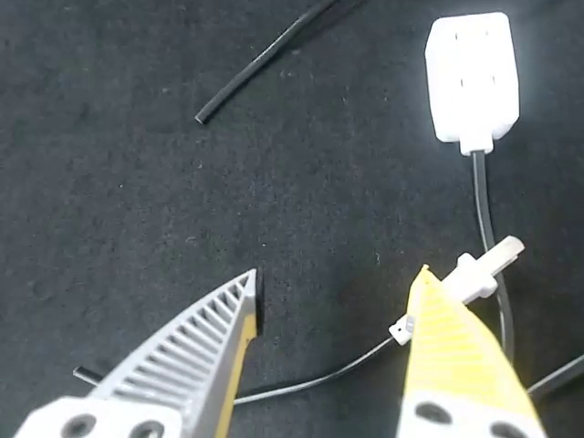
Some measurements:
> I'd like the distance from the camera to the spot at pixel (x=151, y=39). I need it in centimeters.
21.7 cm
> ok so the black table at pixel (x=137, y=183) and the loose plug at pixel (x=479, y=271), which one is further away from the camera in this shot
the black table
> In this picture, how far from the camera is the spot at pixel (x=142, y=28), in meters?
0.221 m
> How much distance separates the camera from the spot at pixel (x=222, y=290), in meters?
0.115 m
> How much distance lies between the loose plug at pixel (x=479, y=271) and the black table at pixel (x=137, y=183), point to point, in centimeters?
14.6 cm
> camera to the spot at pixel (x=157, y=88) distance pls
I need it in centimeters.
20.7 cm
